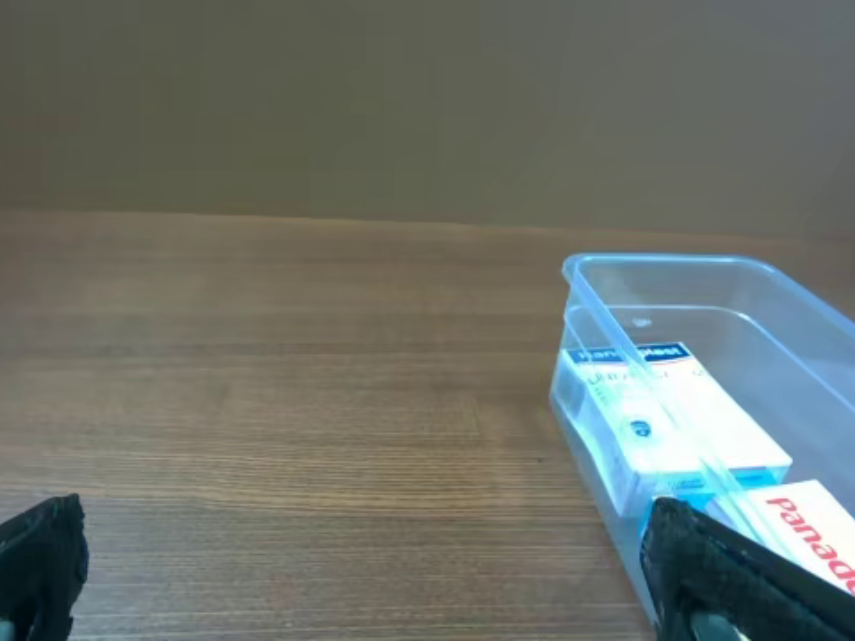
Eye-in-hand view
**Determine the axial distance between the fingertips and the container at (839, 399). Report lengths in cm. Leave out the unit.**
18.6

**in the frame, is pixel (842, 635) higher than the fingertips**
no

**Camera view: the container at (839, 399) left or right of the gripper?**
right

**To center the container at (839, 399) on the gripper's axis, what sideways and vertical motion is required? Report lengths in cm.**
right: 25.1; down: 9.9

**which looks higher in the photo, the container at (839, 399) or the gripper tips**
the container at (839, 399)

